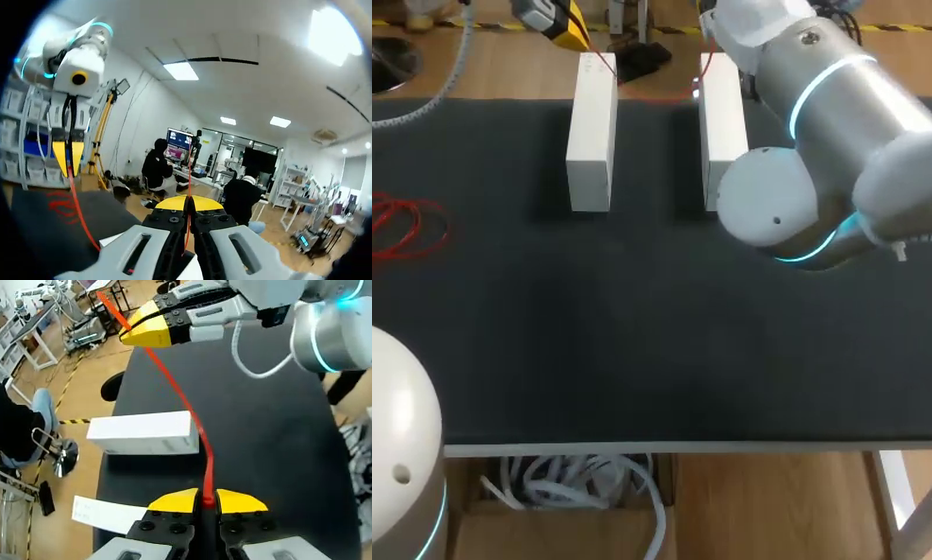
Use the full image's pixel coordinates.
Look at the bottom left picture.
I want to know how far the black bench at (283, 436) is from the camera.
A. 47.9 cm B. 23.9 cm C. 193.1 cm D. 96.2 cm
A
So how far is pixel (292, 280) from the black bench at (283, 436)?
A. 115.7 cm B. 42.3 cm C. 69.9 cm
B
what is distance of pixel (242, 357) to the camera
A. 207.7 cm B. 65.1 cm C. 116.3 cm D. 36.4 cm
B
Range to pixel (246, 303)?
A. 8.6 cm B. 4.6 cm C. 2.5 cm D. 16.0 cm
D
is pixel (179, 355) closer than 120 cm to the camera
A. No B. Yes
B
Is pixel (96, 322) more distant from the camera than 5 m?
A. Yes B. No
B
